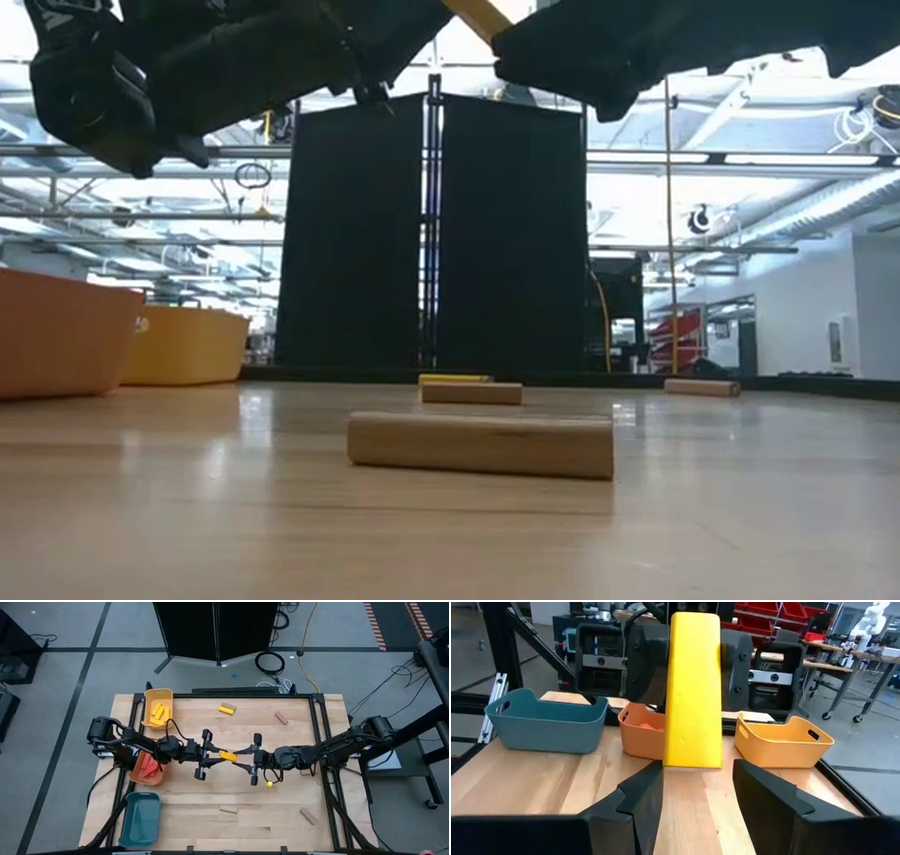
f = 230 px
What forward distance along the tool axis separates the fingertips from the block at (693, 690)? 0.7 inches.
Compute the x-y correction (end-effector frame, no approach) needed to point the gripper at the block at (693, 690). 0.1 inches left, 1.3 inches up.
